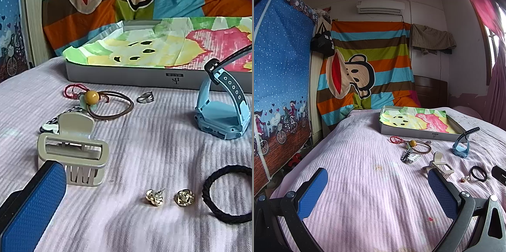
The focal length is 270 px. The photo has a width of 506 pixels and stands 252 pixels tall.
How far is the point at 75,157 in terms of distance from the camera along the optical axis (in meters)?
0.211

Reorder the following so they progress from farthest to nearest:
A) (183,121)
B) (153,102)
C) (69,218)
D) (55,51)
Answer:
(55,51) > (153,102) > (183,121) > (69,218)

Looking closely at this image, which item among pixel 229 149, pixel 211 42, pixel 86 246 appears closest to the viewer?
pixel 86 246

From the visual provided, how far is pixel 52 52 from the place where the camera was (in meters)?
1.557

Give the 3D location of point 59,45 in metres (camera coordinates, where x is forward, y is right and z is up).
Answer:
(1.473, -0.401, 0.453)

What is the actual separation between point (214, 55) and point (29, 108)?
1.035 feet

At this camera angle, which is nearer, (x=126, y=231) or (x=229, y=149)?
(x=126, y=231)

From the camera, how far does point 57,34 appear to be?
1.447 meters

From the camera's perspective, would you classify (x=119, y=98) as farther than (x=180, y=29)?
No

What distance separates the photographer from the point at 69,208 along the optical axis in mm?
195

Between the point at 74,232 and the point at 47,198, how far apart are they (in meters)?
0.084

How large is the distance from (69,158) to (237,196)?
133 millimetres

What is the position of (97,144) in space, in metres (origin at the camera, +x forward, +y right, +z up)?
(0.230, -0.025, -0.016)

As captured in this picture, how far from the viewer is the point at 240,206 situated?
7.09 inches

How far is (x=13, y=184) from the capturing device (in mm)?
206

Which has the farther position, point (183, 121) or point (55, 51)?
point (55, 51)

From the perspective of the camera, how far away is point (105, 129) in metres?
0.284

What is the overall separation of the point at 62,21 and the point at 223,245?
1.477 meters

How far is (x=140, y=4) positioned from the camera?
53.77 inches

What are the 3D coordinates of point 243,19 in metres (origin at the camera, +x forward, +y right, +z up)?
(0.474, 0.236, 0.215)

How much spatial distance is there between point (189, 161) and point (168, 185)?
0.033m

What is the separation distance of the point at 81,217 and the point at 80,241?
0.023 meters

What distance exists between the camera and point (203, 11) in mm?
1210
